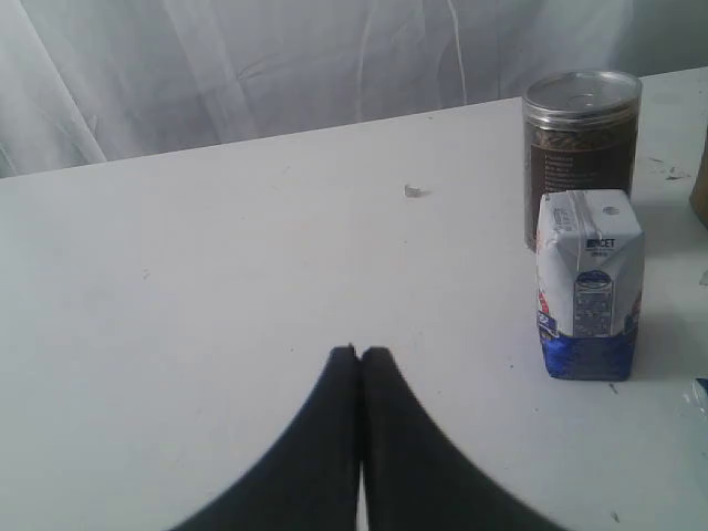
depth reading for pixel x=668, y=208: 44.3 cm
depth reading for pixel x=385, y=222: 50.2 cm
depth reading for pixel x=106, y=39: 80.0 cm
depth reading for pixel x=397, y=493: 6.6 cm
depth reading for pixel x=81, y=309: 47.2 cm
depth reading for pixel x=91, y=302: 47.8 cm
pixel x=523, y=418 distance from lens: 30.3 cm
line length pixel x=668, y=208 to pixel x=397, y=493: 45.5 cm
